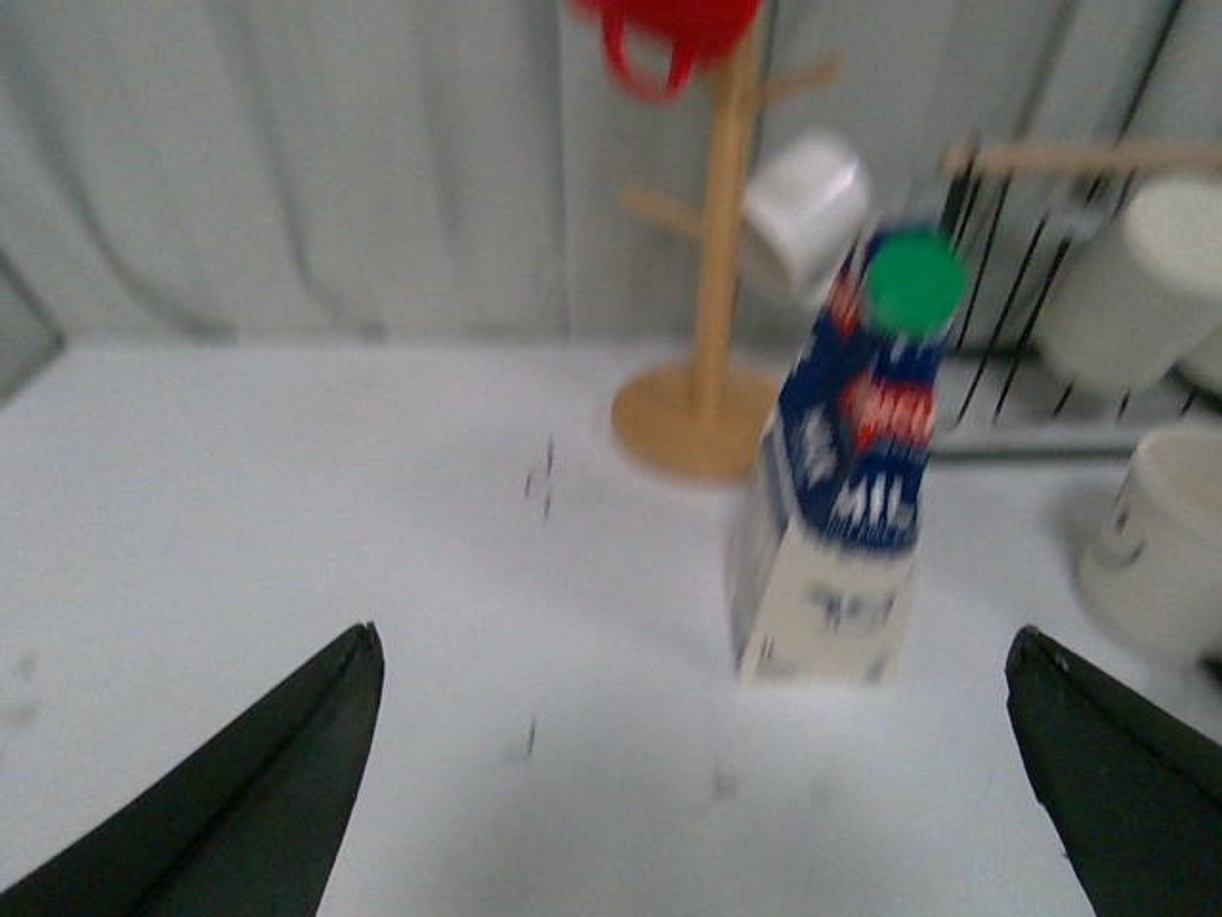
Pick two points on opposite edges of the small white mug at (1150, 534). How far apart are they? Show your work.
Actual size ≈ 10.7 cm
Edge pixels: (1150, 432), (1150, 654)
Size in pixels = 654 − 432 = 222 px
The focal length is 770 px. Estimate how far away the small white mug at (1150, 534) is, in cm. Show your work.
Depth = focal length × actual size / size in pixels = 770 × 10.7 / 222 = 37.1 cm
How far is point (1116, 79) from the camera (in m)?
0.453
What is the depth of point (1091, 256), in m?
0.407
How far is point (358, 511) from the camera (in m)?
0.457
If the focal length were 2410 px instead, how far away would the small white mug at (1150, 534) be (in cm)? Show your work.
Depth = focal length × actual size / size in pixels = 2410 × 10.7 / 222 = 116.2 cm
